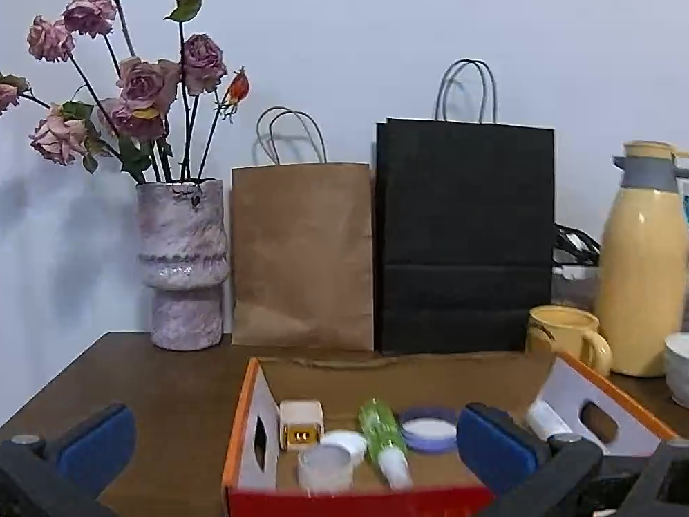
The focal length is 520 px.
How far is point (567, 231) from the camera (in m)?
0.726
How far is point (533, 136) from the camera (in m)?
0.652
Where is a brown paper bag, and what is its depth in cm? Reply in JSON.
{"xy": [302, 221], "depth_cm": 73.8}
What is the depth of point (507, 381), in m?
0.509
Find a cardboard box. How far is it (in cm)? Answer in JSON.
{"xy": [271, 514], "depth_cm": 28.5}
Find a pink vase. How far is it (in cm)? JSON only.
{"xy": [180, 218], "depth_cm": 67.7}
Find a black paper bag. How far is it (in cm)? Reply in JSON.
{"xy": [464, 195], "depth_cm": 67.6}
